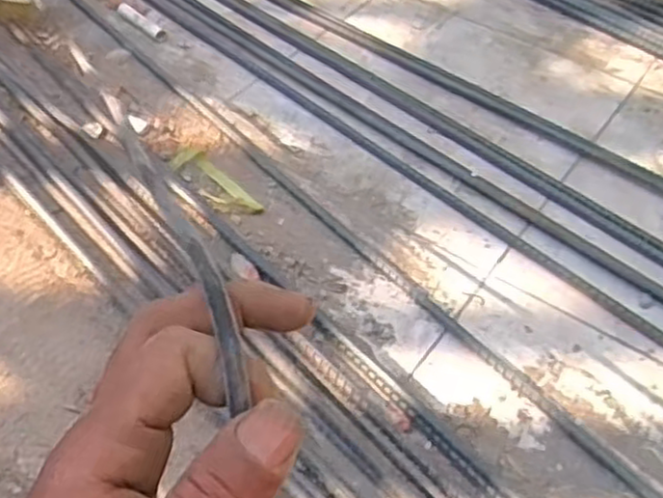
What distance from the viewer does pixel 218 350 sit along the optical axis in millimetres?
222

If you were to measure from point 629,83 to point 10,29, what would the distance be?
0.82 m

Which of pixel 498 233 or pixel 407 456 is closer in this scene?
pixel 407 456

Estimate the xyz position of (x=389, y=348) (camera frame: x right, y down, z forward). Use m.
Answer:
(0.054, 0.092, 0.679)

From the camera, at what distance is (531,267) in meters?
0.74

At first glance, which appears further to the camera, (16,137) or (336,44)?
(336,44)

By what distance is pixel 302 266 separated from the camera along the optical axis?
0.74m

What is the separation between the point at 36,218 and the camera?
794 millimetres

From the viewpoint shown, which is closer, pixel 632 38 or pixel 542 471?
pixel 542 471

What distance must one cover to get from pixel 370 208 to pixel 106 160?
0.953ft

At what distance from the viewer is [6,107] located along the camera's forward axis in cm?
90.0

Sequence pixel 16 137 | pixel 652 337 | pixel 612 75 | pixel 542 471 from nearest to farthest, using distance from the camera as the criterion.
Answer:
pixel 542 471
pixel 652 337
pixel 16 137
pixel 612 75

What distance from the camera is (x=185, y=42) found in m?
1.01

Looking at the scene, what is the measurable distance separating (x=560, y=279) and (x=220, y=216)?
35.6cm

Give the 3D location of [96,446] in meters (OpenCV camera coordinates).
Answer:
(-0.062, 0.052, 0.204)

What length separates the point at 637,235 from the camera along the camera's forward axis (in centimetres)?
76.7

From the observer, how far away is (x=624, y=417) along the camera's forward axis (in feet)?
2.05

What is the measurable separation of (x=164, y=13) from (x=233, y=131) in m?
0.28

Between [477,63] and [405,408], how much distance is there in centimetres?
54.6

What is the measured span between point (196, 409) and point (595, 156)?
1.744 ft

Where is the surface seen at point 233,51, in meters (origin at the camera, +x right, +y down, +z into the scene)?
(-0.129, -0.261, 0.990)

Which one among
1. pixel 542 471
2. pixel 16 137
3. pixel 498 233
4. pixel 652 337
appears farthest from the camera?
pixel 16 137

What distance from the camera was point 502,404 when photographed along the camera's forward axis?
25.10 inches
